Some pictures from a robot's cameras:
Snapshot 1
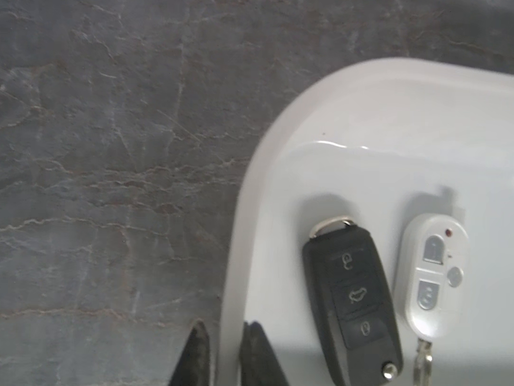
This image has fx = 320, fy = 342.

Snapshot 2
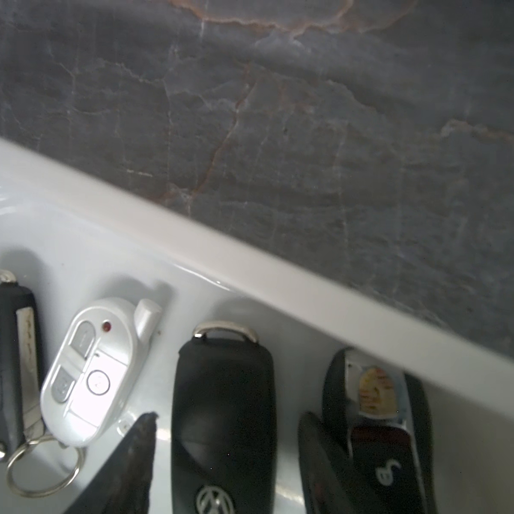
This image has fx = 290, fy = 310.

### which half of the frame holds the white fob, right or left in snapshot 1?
right

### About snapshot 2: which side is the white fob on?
left

